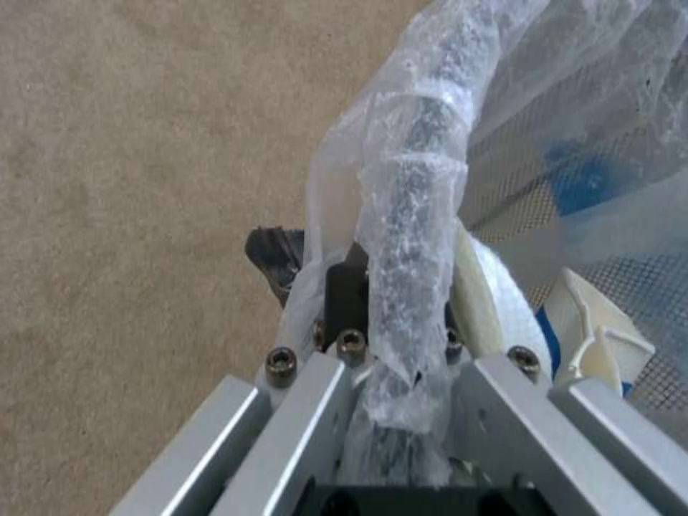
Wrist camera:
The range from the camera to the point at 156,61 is 52.7cm.
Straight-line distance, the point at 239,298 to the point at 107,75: 32.4cm.
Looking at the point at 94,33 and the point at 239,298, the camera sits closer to the point at 239,298.
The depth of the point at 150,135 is 47.3cm.
